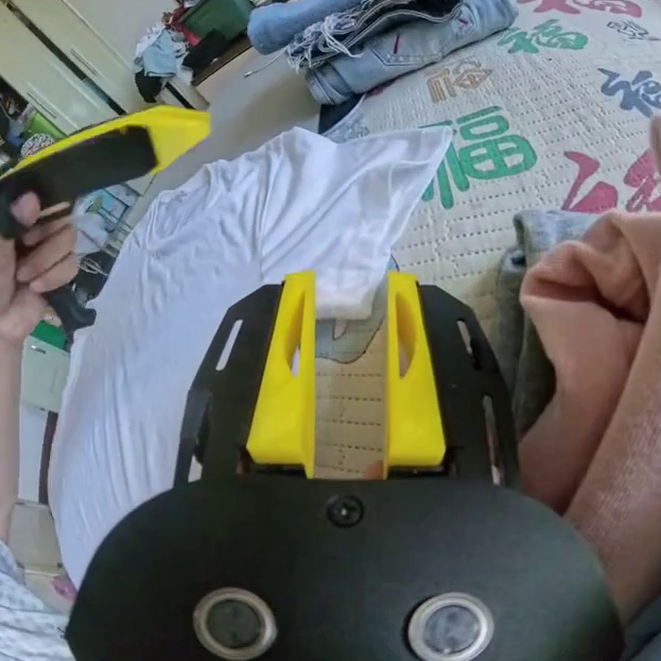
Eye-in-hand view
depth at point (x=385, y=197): 9.5 inches
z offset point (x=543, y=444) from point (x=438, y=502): 1.4 inches
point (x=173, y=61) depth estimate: 51.1 inches
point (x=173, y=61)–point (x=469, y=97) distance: 86.8 inches
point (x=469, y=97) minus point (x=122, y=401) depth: -4.3 inches
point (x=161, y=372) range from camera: 12.5 inches
